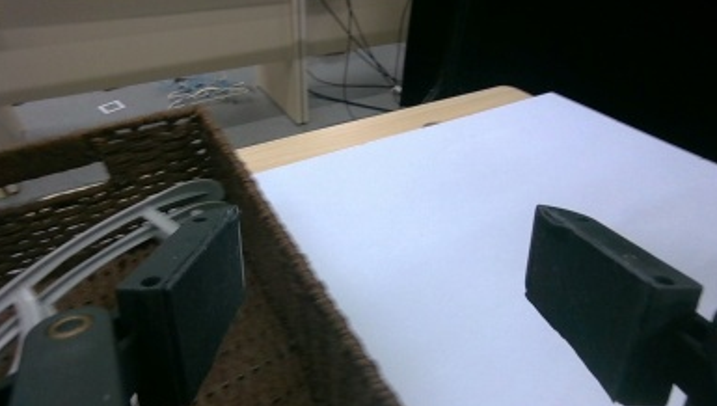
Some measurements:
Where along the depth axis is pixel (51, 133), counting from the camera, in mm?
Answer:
1822
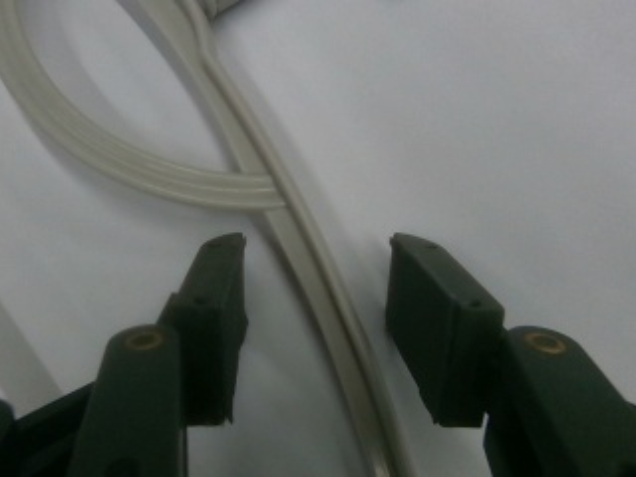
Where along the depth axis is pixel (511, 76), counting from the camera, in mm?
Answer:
125
